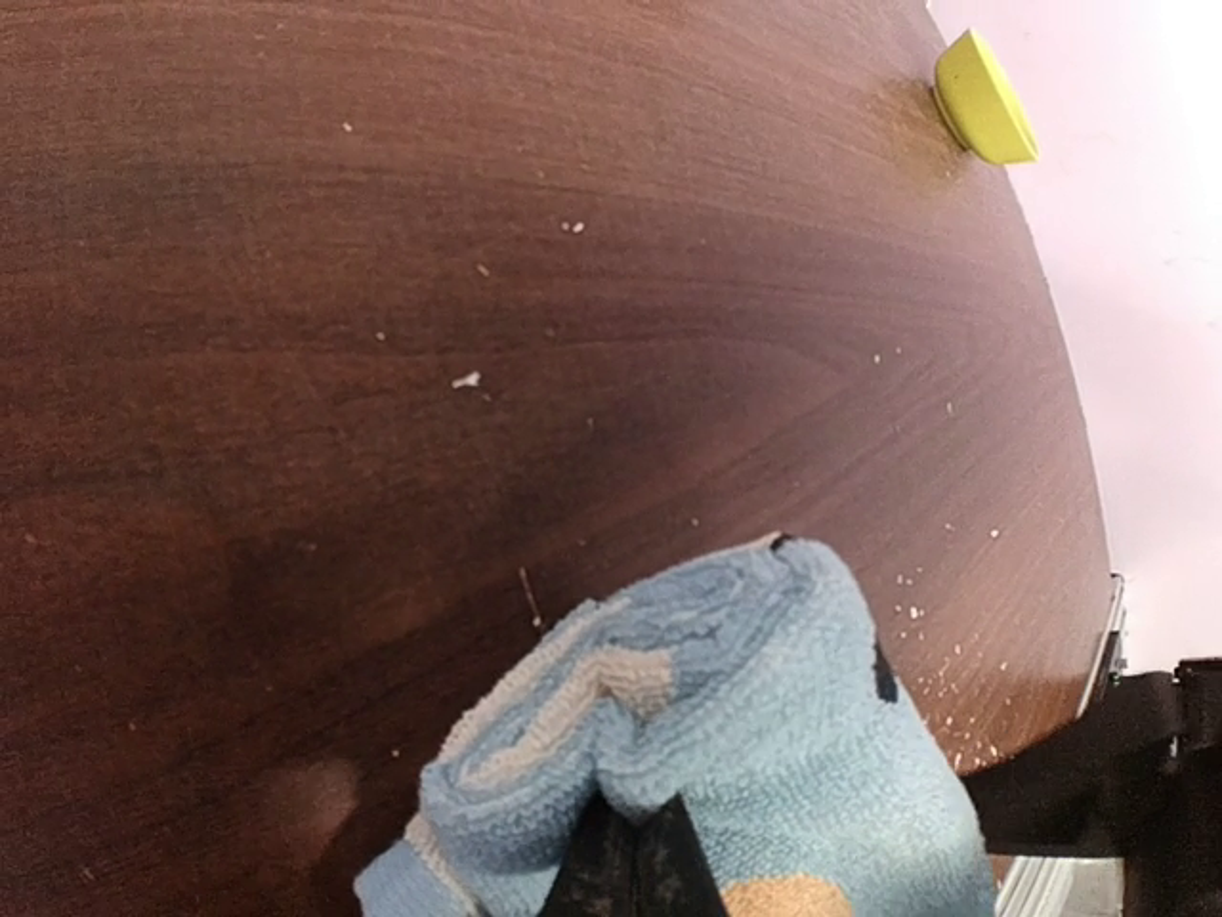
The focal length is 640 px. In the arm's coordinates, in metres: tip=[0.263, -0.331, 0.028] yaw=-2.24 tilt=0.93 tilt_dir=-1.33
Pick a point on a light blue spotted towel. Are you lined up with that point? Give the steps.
Light blue spotted towel: at (732, 686)
Going straight down, the gripper lands at: (634, 810)
Error right in the image ≈ -0.005 m, ignoring height (the point only appears right of the landing spot because of the viewpoint)
Error up in the image ≈ 0.021 m
Image right, in the arm's axes = (cos(yaw), sin(yaw)) = (cos(-2.24), sin(-2.24)) = (-0.620, -0.784)
Image up, in the arm's axes = (-sin(yaw), cos(yaw)) = (0.784, -0.620)
Move = error right × image right + error up × image up = -0.005 × (-0.620, -0.784) + 0.021 × (0.784, -0.620) = (0.020, -0.009) m
Goal = tip + move = (0.263, -0.331) + (0.020, -0.009) = (0.283, -0.340) m
Length of the move = √(0.020² + (-0.009)²) = 0.022 m
Lined up (within 0.02 m)? 0.022 ≥ 0.02, so no
